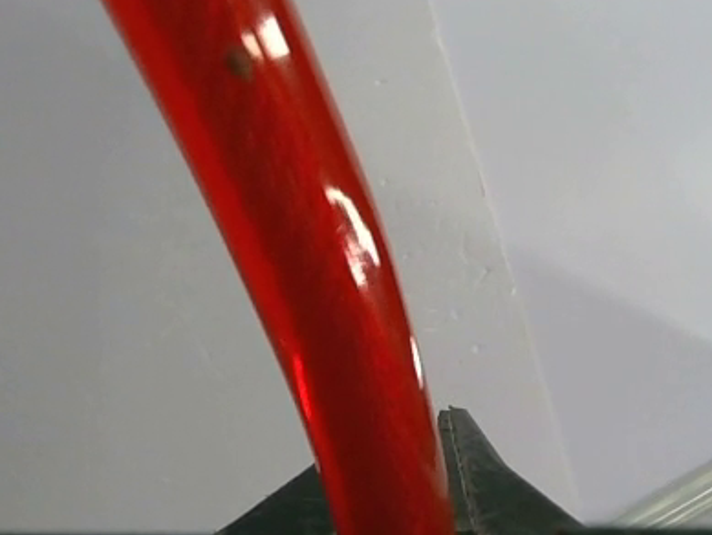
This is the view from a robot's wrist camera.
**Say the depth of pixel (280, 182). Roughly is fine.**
63 millimeters

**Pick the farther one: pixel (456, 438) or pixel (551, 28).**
pixel (551, 28)

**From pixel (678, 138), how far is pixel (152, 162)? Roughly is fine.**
439 millimeters

